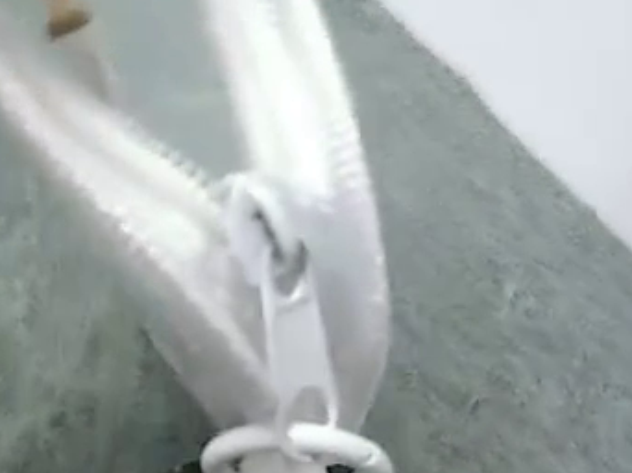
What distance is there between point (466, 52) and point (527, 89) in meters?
0.040

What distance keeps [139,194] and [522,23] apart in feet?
1.176

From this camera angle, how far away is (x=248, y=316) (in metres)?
0.115

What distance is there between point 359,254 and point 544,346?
0.238 meters

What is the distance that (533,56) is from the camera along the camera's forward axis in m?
0.435

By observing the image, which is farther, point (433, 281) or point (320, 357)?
point (433, 281)

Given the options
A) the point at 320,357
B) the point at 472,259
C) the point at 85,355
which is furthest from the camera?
the point at 472,259

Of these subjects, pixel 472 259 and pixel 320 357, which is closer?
pixel 320 357

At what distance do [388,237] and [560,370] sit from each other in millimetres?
88

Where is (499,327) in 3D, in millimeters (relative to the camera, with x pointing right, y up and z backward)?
(75, -37, -335)

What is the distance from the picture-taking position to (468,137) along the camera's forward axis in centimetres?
41.6

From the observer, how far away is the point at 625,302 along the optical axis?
380mm

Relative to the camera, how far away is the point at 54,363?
248 millimetres

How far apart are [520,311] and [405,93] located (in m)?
0.132

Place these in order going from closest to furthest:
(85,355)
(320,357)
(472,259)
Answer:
(320,357) < (85,355) < (472,259)

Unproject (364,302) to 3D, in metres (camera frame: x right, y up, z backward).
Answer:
(0.007, -0.010, -0.122)

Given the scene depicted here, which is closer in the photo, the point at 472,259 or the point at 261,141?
the point at 261,141

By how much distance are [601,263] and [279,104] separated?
310 millimetres

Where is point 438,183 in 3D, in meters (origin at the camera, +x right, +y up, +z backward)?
(0.056, 0.024, -0.383)

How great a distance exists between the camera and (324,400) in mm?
116

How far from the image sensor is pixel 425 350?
1.021ft

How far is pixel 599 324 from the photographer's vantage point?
362 mm

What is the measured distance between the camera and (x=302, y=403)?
11.5cm
